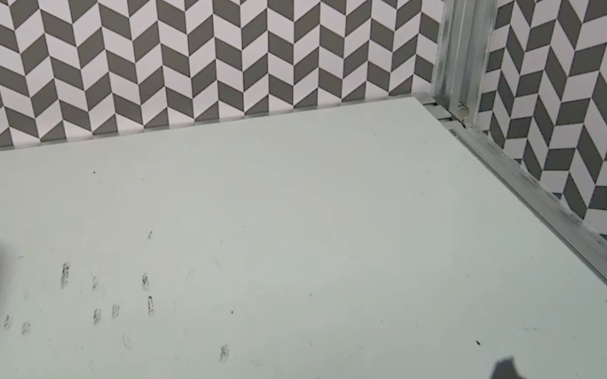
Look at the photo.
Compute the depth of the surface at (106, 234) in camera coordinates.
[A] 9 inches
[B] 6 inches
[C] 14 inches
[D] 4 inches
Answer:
C
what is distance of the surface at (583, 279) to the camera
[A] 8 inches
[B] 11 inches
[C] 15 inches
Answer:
C
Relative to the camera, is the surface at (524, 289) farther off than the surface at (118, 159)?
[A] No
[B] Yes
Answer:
A
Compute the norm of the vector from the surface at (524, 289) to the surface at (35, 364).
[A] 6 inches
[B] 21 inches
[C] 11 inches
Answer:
C
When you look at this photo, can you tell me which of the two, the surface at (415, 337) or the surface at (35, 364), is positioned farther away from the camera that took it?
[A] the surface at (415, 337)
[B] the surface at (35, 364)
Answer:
A
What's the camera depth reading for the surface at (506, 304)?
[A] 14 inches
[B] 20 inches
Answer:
A
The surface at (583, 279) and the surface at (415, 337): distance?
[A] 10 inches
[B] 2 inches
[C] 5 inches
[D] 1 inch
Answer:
C
